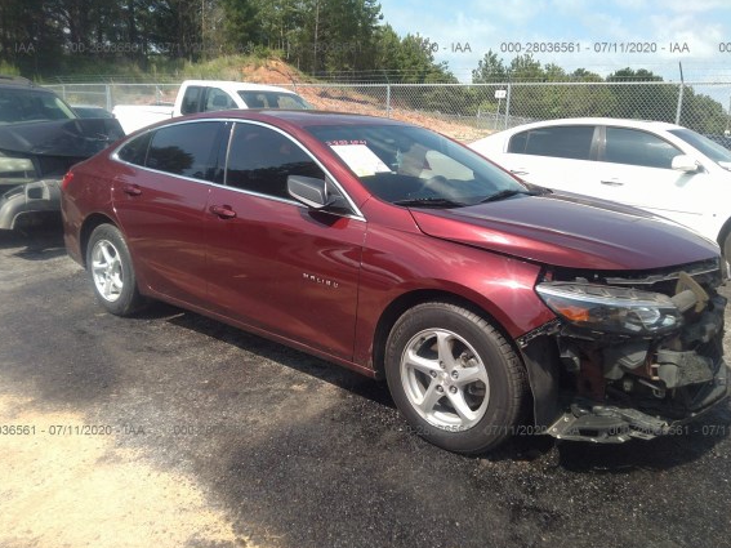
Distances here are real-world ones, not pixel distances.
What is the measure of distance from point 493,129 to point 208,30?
3751 centimetres

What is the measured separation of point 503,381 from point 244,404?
1562mm

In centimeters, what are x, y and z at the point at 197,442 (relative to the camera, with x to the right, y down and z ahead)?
(-85, 85, 316)

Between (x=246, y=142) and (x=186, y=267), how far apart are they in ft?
3.11

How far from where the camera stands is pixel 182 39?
162 ft

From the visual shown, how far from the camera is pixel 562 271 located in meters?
2.74

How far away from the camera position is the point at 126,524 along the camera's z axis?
2539 mm

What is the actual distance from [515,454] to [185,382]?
204 cm

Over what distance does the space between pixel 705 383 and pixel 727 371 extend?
0.37 m

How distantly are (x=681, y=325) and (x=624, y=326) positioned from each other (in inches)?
12.0

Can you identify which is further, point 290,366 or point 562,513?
point 290,366

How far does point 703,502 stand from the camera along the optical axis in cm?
267

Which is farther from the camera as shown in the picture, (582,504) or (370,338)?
(370,338)

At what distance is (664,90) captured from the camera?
1180 cm

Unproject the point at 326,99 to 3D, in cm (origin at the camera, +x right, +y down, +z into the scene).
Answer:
(-156, -705, 2511)

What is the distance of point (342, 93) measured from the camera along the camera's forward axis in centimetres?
2490

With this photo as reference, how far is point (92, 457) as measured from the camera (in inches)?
120

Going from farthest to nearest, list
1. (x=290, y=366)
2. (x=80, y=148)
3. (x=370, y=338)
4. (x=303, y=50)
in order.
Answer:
(x=303, y=50) → (x=80, y=148) → (x=290, y=366) → (x=370, y=338)

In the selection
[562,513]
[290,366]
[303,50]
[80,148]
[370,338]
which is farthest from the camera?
[303,50]

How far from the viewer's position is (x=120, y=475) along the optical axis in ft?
9.49

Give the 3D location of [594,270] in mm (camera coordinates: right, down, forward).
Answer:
(1016, -17, 2710)

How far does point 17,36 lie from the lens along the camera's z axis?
39.0m
